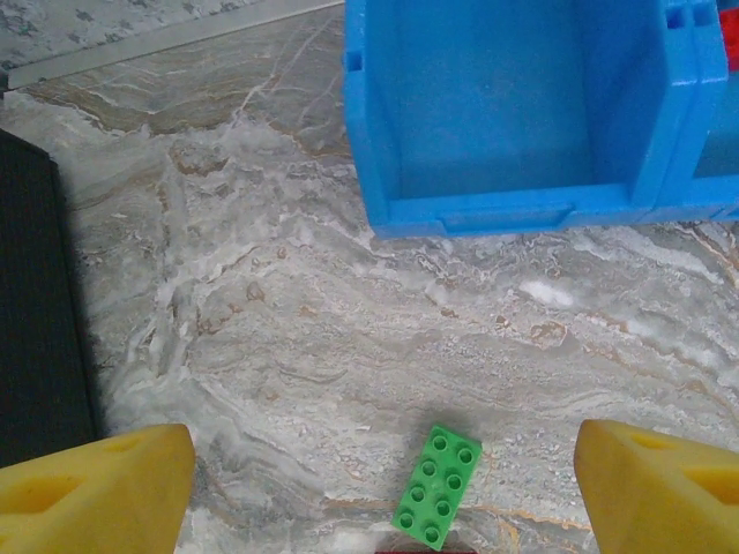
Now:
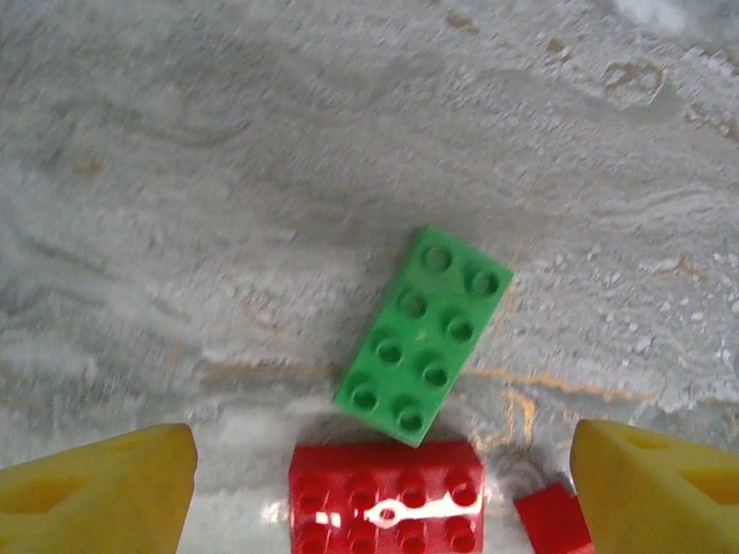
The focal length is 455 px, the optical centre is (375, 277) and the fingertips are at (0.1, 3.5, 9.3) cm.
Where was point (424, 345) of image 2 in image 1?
[436, 490]
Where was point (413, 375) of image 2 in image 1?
[431, 508]
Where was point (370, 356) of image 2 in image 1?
[408, 496]
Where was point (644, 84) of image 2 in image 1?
[555, 335]
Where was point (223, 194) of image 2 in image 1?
[334, 407]
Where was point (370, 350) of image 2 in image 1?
[408, 493]
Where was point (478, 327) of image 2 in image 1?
[463, 480]
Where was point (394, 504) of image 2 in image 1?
out of view
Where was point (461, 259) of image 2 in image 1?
[451, 442]
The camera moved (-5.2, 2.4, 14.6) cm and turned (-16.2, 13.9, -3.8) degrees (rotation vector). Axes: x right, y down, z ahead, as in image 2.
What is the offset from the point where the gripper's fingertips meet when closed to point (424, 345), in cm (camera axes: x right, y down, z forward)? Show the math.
Same point in image 1: (436, 490)
Lens distortion: small
Corrected for the turn = (436, 490) rotated by (16.2, -13.9, 3.8) degrees = (315, 347)
Shift in x = 315 − 424 = -109 px
Pixels from centre = 315 − 375 = -60 px
Depth = (focal length × move right − pixels from centre × move ahead) ÷ shift = (455 × (-5.2) − (-60) × 14.6) ÷ (-109) = (-2366 − (-876)) ÷ (-109) = -1490 ÷ (-109) = 13.7 cm
Right of the camera = (x − centre x) × depth ÷ focal length = (424 − 375) × 13.7 ÷ 455 = 1.5 cm
Down from the camera = (y − centre y) × depth ÷ focal length = (345 − 277) × 13.7 ÷ 455 = 2.0 cm
Offset = (right, down, depth) − fingertips = (1.5, 2.0, 13.7) − (0.1, 3.5, 9.3) = (1.4, -1.5, 4.4) cm
Between the fingers? no
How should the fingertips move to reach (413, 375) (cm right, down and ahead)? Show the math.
Same point in image 1: (431, 508)
Lens distortion: small
Corrected for the turn = (431, 508) rotated by (16.2, -13.9, 3.8) degrees = (309, 363)
Shift in x = 309 − 413 = -104 px
Pixels from centre = 309 − 375 = -66 px
Depth = (focal length × move right − pixels from centre × move ahead) ÷ shift = (455 × (-5.2) − (-66) × 14.6) ÷ (-104) = (-2366 − (-963.6)) ÷ (-104) = -1402.4 ÷ (-104) = 13.5 cm
Right of the camera = (x − centre x) × depth ÷ focal length = (413 − 375) × 13.5 ÷ 455 = 1.1 cm
Down from the camera = (y − centre y) × depth ÷ focal length = (375 − 277) × 13.5 ÷ 455 = 2.9 cm
Offset = (right, down, depth) − fingertips = (1.1, 2.9, 13.5) − (0.1, 3.5, 9.3) = (1.0, -0.6, 4.2) cm
Between the fingers? no
